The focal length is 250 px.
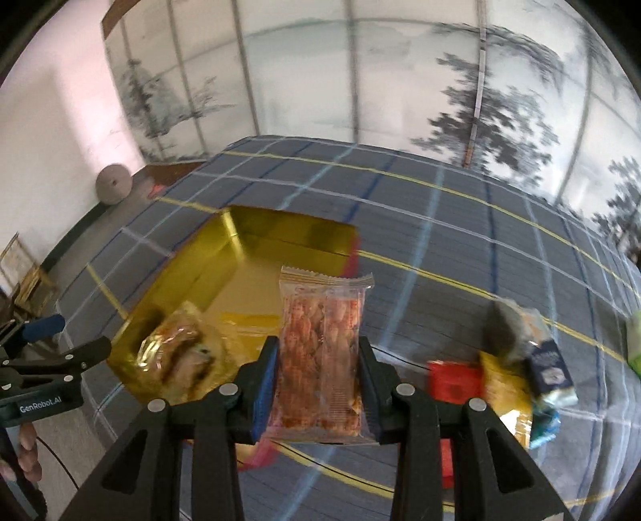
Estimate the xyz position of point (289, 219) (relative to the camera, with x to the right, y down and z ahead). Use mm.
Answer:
(-30, -64, 269)

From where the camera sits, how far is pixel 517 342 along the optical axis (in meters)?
0.145

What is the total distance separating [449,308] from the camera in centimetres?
22.4

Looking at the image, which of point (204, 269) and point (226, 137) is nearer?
point (204, 269)

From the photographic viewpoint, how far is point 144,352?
191mm

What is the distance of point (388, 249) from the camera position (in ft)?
0.930

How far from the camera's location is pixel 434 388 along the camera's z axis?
16.6 centimetres

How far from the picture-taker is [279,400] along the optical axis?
0.095m

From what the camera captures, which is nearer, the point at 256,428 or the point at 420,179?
the point at 256,428

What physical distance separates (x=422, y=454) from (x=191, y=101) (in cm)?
165.7

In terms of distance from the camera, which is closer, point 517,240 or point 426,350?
point 426,350

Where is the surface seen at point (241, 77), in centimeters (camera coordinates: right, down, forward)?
(-35.3, -94.9, 84.1)

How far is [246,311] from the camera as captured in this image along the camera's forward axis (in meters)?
0.242

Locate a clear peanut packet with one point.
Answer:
(321,345)

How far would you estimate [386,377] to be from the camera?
3.30 inches

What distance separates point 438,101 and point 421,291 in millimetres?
835

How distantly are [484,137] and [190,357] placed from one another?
41.20 inches

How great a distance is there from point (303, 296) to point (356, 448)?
130 millimetres
